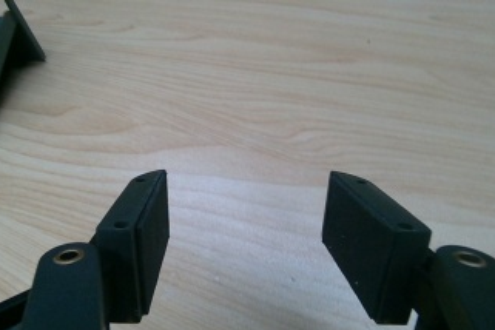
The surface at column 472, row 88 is 0.0 cm above the table.
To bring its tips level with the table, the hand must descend 5.3 cm.
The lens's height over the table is 15.0 cm.
